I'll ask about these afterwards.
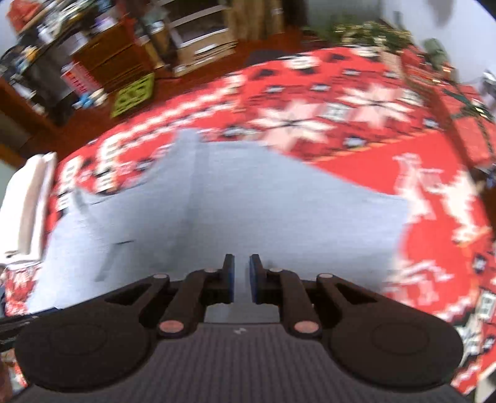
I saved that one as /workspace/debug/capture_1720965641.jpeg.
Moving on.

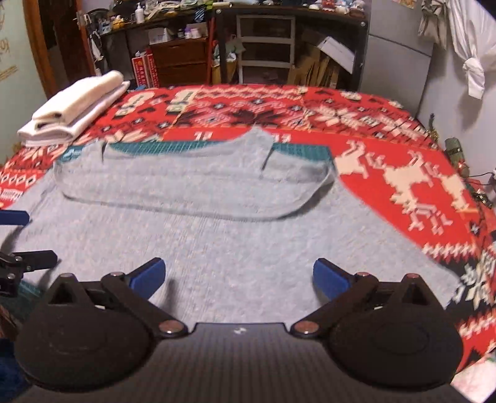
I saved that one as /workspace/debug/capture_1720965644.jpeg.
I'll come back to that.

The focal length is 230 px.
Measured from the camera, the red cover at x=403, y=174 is 27.6 centimeters away.
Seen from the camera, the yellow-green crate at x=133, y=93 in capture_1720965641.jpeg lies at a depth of 132.4 centimeters.
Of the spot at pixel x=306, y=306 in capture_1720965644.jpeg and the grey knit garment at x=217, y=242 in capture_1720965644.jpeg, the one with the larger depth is the grey knit garment at x=217, y=242 in capture_1720965644.jpeg.
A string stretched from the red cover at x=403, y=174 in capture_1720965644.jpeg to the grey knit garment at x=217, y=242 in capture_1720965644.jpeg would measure 28.2 centimeters.
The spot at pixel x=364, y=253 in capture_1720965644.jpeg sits 19.3 centimeters from the camera.
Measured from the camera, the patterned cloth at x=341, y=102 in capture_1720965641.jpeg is 28.2 centimeters away.
